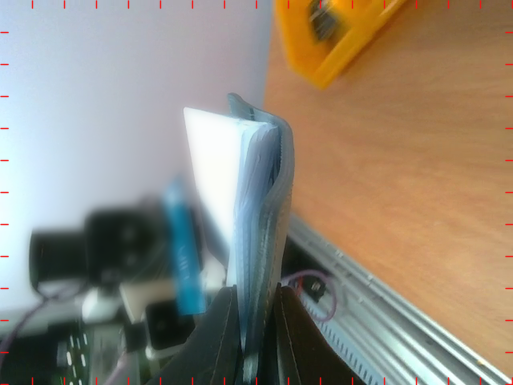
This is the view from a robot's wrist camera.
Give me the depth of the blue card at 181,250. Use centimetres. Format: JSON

{"value_cm": 20.9}

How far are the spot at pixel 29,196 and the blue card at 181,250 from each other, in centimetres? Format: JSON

{"value_cm": 65.4}

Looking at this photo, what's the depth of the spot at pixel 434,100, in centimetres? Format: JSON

{"value_cm": 35.6}

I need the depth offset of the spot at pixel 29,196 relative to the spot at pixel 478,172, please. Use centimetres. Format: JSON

{"value_cm": 37.0}

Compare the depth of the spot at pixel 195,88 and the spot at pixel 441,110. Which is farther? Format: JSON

{"value": "spot at pixel 195,88"}

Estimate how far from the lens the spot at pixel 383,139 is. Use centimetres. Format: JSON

{"value_cm": 42.7}

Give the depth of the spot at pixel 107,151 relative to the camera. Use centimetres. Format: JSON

{"value_cm": 71.9}

